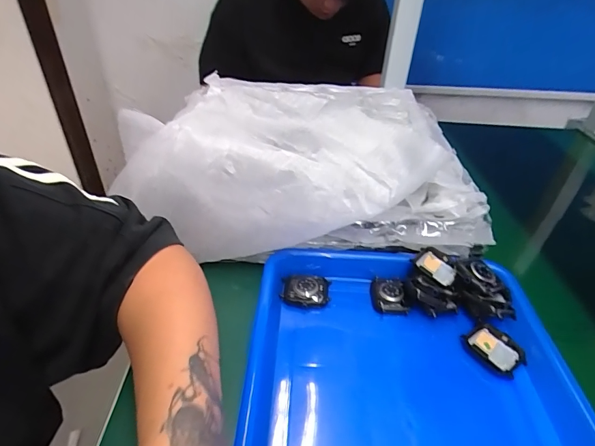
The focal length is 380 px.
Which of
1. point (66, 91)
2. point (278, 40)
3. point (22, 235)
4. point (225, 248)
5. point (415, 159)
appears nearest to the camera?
point (22, 235)

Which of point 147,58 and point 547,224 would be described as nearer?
point 547,224

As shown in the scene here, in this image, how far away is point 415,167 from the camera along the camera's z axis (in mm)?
341

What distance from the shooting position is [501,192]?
0.87 meters

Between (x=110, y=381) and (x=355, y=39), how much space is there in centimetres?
109.1

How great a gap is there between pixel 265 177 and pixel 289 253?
0.09 metres

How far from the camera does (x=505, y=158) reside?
2.748 feet

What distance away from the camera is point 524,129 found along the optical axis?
0.80 m

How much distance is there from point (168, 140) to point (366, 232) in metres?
0.21

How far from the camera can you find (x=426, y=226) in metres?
0.38

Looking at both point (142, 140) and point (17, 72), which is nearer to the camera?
point (142, 140)

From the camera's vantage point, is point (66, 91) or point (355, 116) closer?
point (355, 116)

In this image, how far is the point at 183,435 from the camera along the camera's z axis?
6.67 inches

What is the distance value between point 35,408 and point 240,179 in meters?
0.25

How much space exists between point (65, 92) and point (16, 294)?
1043 mm

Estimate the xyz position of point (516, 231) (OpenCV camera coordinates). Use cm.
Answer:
(51.5, 2.0, 89.4)

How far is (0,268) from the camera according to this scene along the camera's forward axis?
0.24 m

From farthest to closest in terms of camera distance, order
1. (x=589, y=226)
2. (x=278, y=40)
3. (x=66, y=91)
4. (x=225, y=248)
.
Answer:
(x=66, y=91)
(x=278, y=40)
(x=589, y=226)
(x=225, y=248)

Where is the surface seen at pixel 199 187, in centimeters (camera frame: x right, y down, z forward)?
(-9.2, -3.4, 35.9)

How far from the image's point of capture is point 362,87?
1.851 feet

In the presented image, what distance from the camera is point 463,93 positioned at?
1.25 metres

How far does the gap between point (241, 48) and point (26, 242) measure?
97.0 centimetres

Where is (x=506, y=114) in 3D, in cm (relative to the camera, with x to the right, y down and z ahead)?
(72.6, -37.8, 132.1)
